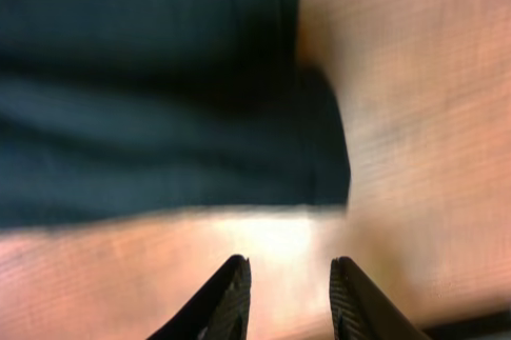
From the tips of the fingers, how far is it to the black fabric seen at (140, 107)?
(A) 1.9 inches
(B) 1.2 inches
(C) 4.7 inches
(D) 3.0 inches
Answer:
C
